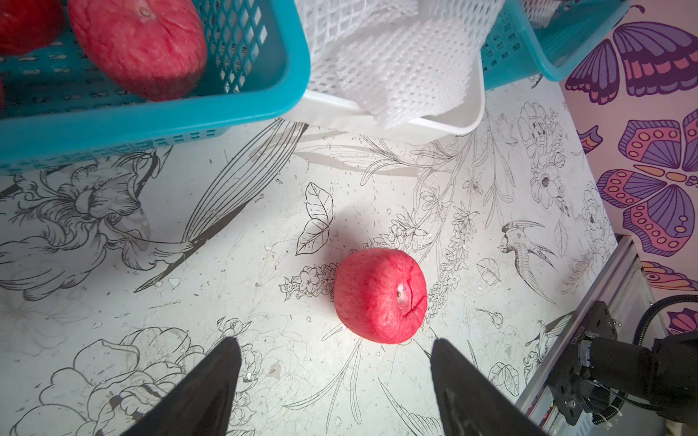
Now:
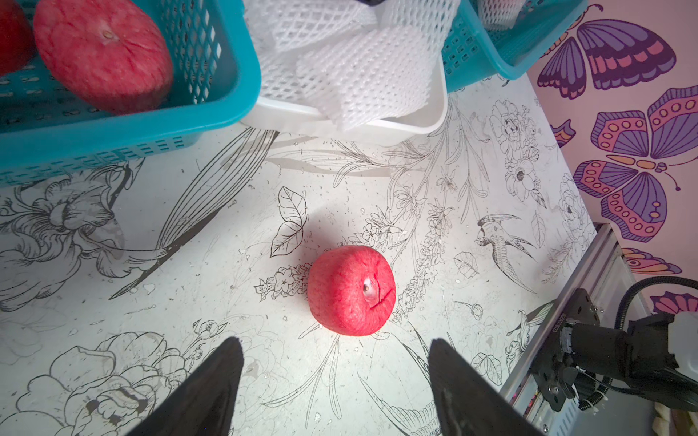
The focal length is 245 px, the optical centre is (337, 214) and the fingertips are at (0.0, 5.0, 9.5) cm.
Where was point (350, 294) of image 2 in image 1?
[385, 300]
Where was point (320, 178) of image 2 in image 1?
[347, 175]
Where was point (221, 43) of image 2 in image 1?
[268, 26]
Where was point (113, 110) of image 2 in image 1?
[146, 94]
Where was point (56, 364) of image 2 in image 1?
[79, 357]
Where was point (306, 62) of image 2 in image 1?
[348, 54]
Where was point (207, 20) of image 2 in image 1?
[252, 1]
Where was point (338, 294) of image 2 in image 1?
[373, 300]
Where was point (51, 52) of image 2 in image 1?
[86, 28]
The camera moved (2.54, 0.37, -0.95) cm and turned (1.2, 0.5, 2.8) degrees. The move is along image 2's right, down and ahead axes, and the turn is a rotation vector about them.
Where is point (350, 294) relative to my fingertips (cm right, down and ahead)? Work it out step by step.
In image 1: (385, 300)
Lens distortion: small
Corrected for the turn = (385, 300) rotated by (-1.2, -0.5, -2.8) degrees = (387, 303)
Disparity in x = 387 - 350 = 37 px
Pixels from centre = 387 - 337 = 50 px
Depth = (focal length * move right - pixels from centre * move ahead) / disparity = (245 * 2.54 - 50 * (-0.95)) / 37 = (622.3 - (-47.5)) / 37 = 669.8 / 37 = 18.1 cm
Right of the camera: about 0.9 cm
Down from the camera: about 5.6 cm
From the fingertips = (right, down, depth) - fingertips = (0.9, 5.6, 18.1) - (0.0, 5.0, 9.5) = (0.9, 0.6, 8.6) cm
Would the fingertips close on that exact spot? no
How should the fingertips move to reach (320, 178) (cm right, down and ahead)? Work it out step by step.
In image 1: (347, 175)
Lens distortion: small
Corrected for the turn = (347, 175) rotated by (-1.2, -0.5, -2.8) degrees = (343, 180)
Disparity in x = 343 - 320 = 23 px
Pixels from centre = 343 - 337 = 6 px
Depth = (focal length * move right - pixels from centre * move ahead) / disparity = (245 * 2.54 - 6 * (-0.95)) / 23 = (622.3 - (-5.7)) / 23 = 628 / 23 = 27.3 cm
Right of the camera: about -1.9 cm
Down from the camera: about -3.7 cm
From the fingertips = (right, down, depth) - fingertips = (-1.9, -3.7, 27.3) - (0.0, 5.0, 9.5) = (-1.9, -8.7, 17.8) cm
Would the fingertips close on that exact spot? no
